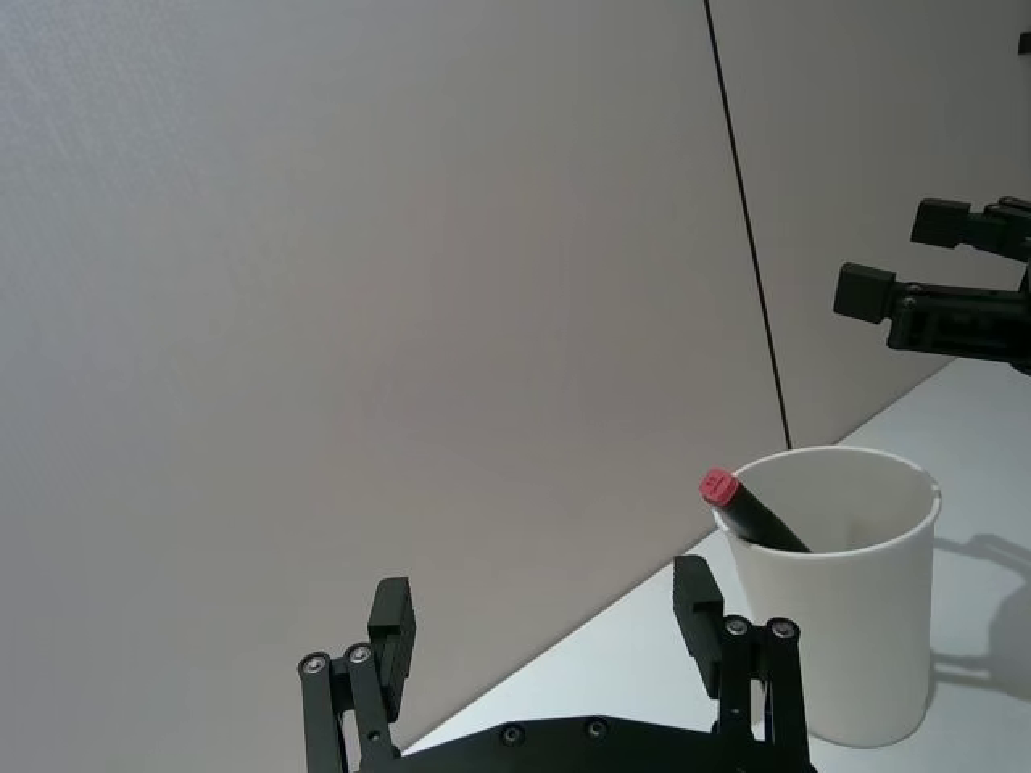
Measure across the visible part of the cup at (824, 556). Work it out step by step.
Real span ≈ 13.1 cm
Opposite edges: (813, 732), (831, 446)
Span in the image = sqrt((831 - 813)^2 + (732 - 446)^2) = 287 px
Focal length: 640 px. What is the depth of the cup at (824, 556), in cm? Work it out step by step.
Depth = focal length * real span / span in the image = 640 * 13.1 / 287 = 29.2 cm
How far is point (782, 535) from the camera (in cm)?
24.8
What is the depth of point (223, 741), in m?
0.295
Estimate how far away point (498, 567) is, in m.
0.364
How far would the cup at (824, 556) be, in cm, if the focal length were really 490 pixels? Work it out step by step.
Depth = focal length * real span / span in the image = 490 * 13.1 / 287 = 22.4 cm
